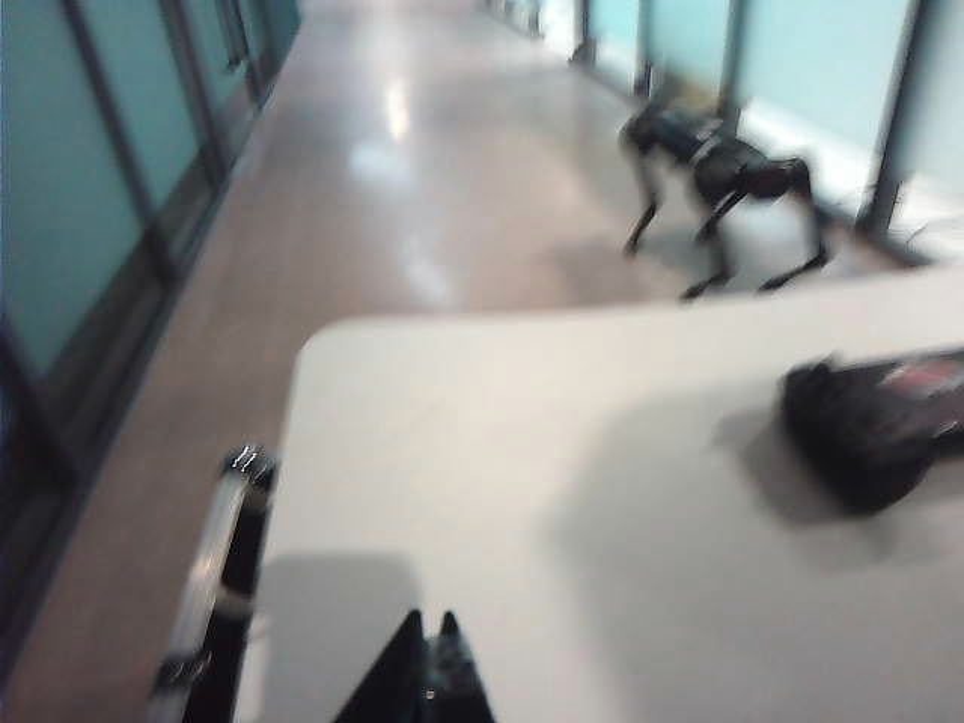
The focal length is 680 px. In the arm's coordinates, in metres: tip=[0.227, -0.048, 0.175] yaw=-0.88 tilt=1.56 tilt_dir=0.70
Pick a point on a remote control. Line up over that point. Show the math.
Remote control: pixel (874, 430)
Going straight down, the gripper lands: below the picture
Offset right in the picture ≈ 0.216 m
Offset up in the picture ≈ 0.273 m
Picture right, in the arm's axes = (cos(yaw), sin(yaw)) = (cos(-0.88), sin(-0.88)) = (0.637, -0.771)
Picture up, in the arm's axes = (-sin(yaw), cos(yaw)) = (0.771, 0.637)
Move = offset right × picture right + offset up × picture up = 0.216 × (0.637, -0.771) + 0.273 × (0.771, 0.637) = (0.348, 0.007) m
Target = tip + move = (0.227, -0.048) + (0.348, 0.007) = (0.575, -0.041) m
Length of the move = √(0.348² + 0.007²) = 0.348 m
Lined up already (within 0.02 m)? 0.348 ≥ 0.02, so no
